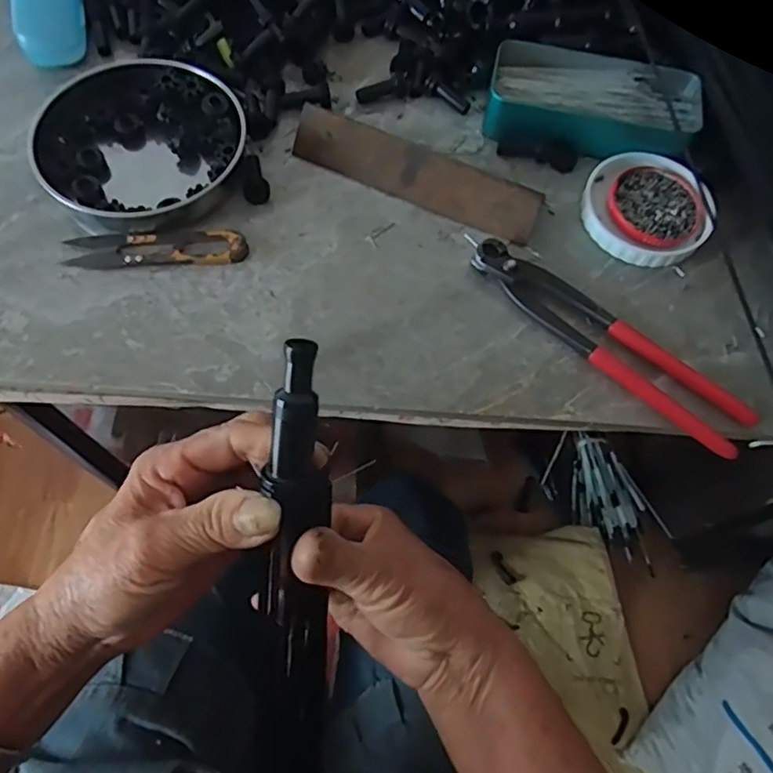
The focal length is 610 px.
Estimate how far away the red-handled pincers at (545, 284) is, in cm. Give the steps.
Edge pixels: (465, 236), (742, 423)
Physical span ≈ 21.2 cm
Span in pixels = √((742 − 465)² + (423 − 236)²) = 334 px
Depth = focal length × physical span / span in pixels = 610 × 21.2 / 334 = 38.7 cm
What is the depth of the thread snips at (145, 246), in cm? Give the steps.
Edge pixels: (63, 261), (249, 252)
Physical span ≈ 12.4 cm
Span in pixels = √((249 − 63)² + (261 − 252)²) = 186 px
Depth = focal length × physical span / span in pixels = 610 × 12.4 / 186 = 40.7 cm
